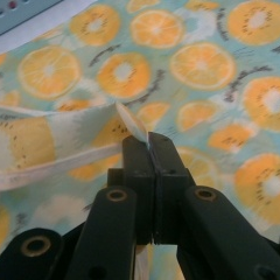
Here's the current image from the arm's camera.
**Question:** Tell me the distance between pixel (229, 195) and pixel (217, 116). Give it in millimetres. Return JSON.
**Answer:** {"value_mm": 60}

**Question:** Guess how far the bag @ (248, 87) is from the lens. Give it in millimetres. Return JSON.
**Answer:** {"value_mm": 204}

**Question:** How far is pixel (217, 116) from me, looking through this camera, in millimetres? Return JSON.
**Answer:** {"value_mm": 196}

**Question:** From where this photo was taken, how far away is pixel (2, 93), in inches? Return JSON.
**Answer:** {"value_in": 8.3}

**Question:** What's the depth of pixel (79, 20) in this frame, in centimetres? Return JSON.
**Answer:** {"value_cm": 24.0}

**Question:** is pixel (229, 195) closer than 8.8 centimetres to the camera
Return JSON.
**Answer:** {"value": false}

